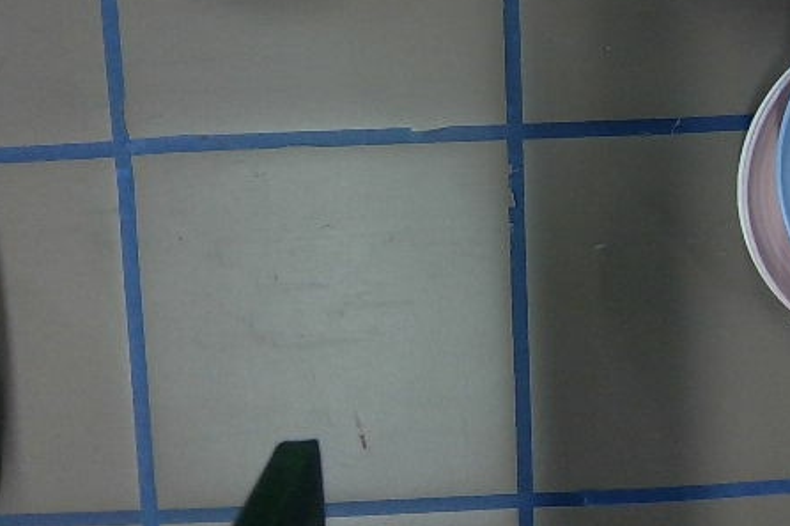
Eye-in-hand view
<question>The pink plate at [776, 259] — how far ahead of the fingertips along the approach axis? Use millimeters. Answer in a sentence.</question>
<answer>Counting only the direction the gripper points, the pink plate at [776, 259] is ahead of the jaw tips by 339 millimeters.</answer>
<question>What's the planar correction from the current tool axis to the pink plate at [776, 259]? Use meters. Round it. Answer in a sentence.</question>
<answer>In the end effector's frame, pointing the fingers straight at the pink plate at [776, 259] calls for a shift of 0.15 meters to the right and 0.04 meters down.</answer>
